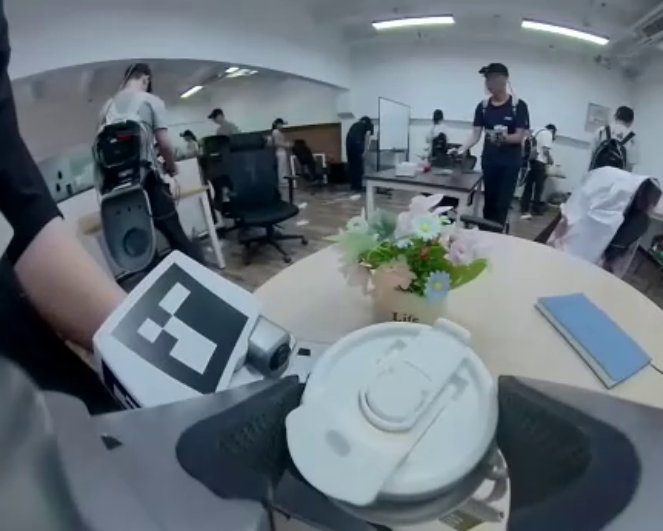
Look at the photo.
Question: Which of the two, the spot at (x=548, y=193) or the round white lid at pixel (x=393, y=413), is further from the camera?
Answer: the spot at (x=548, y=193)

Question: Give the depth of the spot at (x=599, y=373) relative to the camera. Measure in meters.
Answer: I'd estimate 0.183 meters.

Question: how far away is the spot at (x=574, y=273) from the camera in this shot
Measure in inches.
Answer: Approximately 15.7 inches.

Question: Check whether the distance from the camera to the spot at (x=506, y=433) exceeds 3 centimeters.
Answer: Yes

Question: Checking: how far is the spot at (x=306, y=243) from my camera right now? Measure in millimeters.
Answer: Roughly 2577 millimeters.

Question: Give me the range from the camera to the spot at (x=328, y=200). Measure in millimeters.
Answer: Close to 4030 millimeters.

